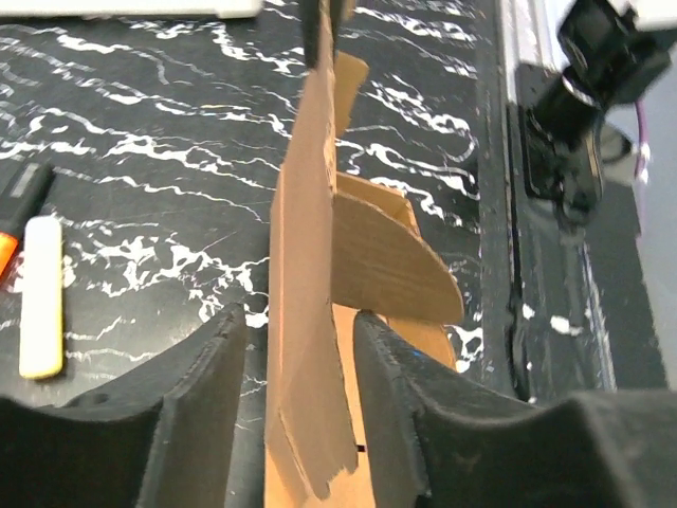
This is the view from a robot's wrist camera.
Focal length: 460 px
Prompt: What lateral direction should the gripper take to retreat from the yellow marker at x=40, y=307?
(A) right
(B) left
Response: A

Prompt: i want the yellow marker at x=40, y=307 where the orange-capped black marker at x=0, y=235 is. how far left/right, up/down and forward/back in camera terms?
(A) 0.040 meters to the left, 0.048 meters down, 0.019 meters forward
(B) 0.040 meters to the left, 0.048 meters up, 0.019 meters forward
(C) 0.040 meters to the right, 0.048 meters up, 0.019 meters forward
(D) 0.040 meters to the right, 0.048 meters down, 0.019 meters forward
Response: B

